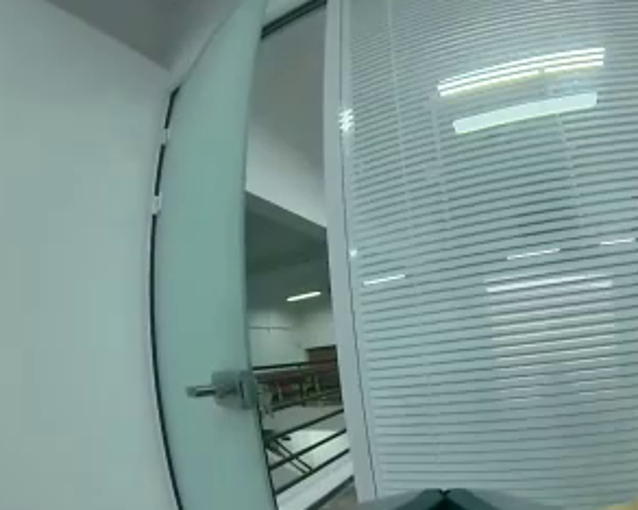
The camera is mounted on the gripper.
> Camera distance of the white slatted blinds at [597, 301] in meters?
0.494 m
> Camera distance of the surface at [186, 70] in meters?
1.531 m
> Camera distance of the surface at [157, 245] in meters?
1.448 m
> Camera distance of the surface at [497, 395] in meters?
0.577 m
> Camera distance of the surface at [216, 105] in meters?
0.982 m
